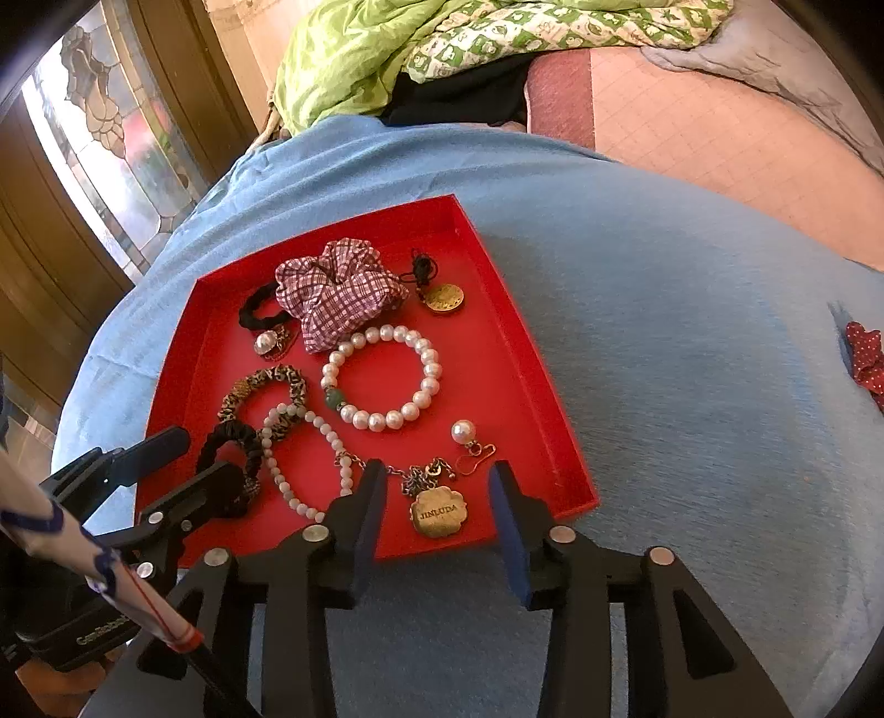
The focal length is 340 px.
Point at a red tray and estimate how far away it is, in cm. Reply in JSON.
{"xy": [530, 353], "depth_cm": 15.5}
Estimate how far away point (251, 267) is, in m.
0.247
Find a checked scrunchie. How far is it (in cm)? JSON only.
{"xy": [337, 292], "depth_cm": 18.8}
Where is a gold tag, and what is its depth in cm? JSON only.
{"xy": [438, 513], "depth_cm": 14.2}
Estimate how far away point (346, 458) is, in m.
0.162
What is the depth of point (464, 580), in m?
0.129
